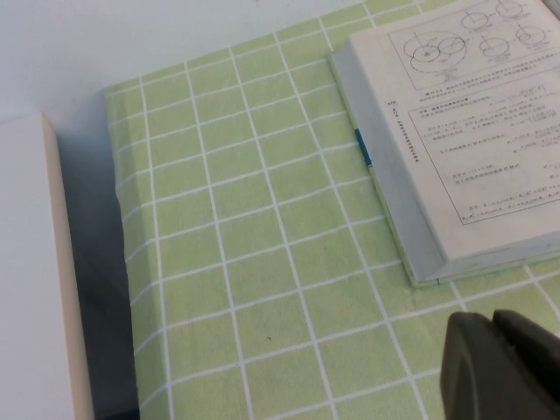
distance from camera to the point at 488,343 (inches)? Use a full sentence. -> Looking through the camera, the point at 488,343 is about 3.7 in away.
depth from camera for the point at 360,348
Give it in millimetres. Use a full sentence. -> The point at 360,348 lies at roughly 320 mm from the camera.
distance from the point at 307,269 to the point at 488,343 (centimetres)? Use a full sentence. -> The estimated distance from the point at 488,343 to the point at 307,269 is 26.5 cm.
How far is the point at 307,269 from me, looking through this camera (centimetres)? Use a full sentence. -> In camera coordinates, the point at 307,269 has a depth of 35.8 cm.
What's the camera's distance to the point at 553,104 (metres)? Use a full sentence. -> The camera sees the point at 553,104 at a depth of 0.379 m.
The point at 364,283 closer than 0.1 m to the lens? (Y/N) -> N
